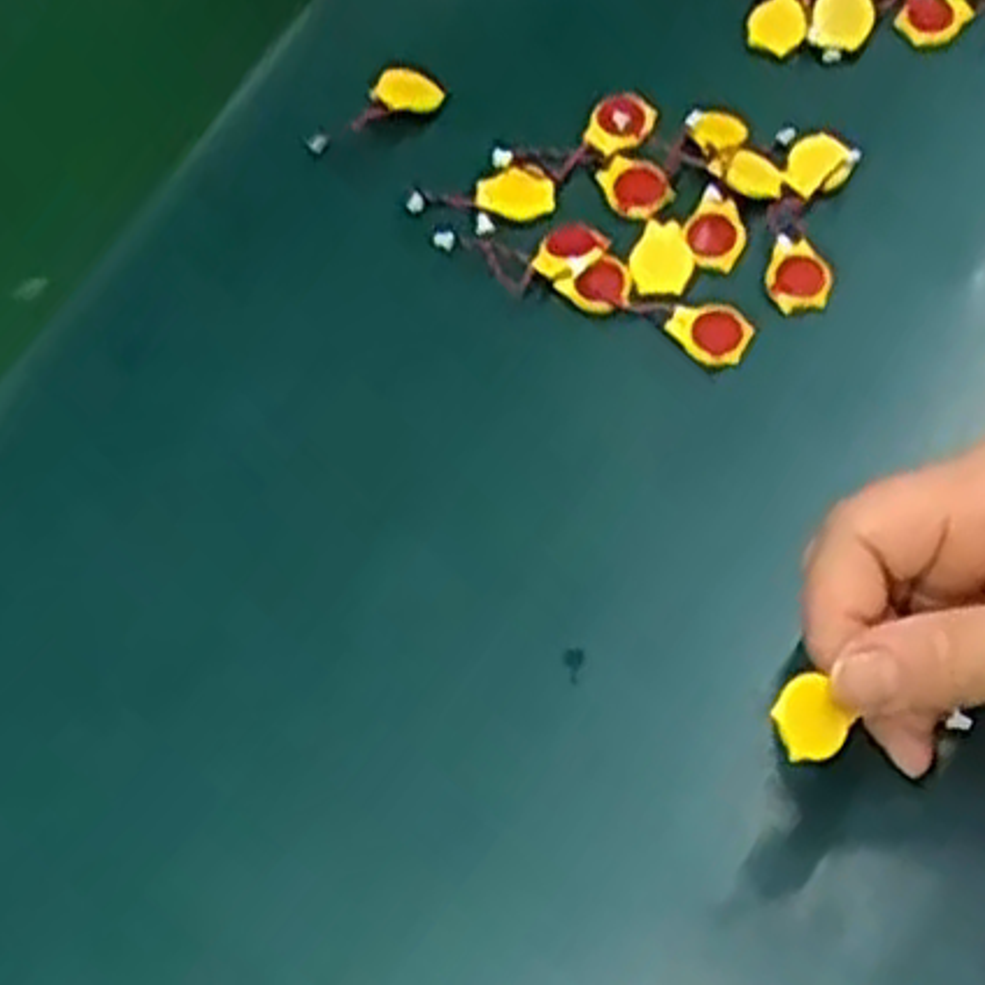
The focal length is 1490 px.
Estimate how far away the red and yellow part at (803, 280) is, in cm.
46.7
